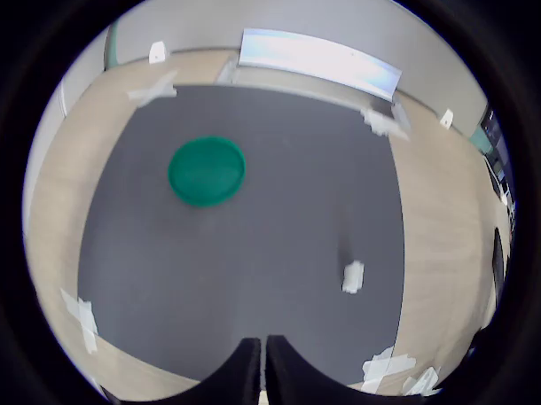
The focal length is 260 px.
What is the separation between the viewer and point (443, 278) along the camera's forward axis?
247 millimetres

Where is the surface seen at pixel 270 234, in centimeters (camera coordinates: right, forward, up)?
(0.0, 24.5, -3.1)

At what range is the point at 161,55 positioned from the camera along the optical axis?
1.171ft

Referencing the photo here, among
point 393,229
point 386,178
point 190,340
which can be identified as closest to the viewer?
point 190,340

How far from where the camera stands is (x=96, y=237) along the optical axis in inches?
8.38

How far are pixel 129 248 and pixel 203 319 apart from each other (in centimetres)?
10.6

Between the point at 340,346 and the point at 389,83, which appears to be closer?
the point at 340,346

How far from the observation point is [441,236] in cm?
27.4

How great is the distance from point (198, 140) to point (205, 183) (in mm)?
57

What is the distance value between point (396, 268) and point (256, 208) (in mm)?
174

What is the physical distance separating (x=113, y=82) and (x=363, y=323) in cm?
61.1

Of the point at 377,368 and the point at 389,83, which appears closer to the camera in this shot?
the point at 377,368

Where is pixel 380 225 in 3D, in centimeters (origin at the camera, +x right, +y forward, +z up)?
(12.7, 26.5, -2.6)

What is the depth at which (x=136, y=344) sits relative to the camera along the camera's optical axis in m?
0.17

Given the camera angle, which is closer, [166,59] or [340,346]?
[340,346]

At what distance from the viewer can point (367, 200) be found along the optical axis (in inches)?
10.88

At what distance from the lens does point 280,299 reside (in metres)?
0.22

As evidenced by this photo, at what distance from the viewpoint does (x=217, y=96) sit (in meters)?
0.32

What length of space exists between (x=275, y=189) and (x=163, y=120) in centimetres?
18.2

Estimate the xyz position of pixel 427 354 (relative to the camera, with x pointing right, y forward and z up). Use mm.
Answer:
(233, 194, -219)

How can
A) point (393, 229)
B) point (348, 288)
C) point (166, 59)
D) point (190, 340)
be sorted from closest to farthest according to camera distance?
point (190, 340), point (348, 288), point (393, 229), point (166, 59)

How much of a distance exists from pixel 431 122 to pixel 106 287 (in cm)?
64.2

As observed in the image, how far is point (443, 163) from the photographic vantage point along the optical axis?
1.128ft
